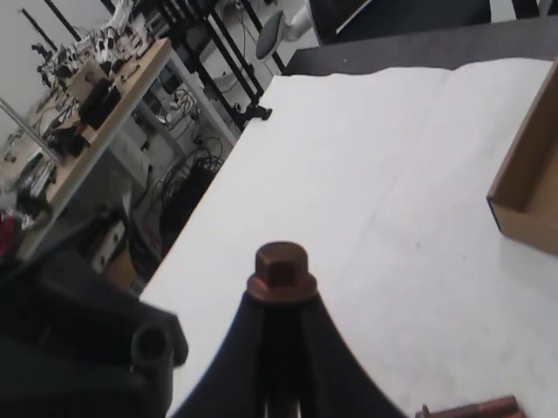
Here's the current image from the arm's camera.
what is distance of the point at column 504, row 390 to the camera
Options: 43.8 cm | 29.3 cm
29.3 cm
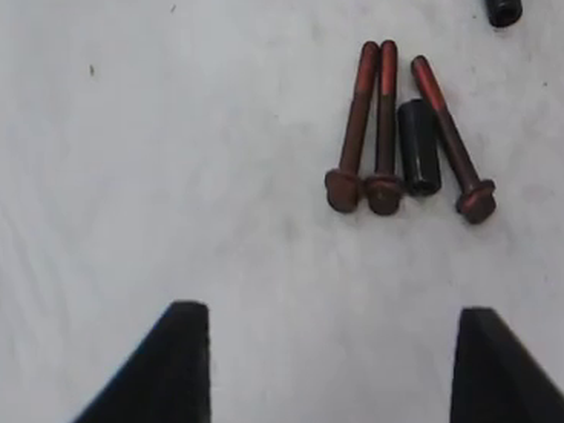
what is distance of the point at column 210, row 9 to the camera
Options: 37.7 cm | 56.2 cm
37.7 cm
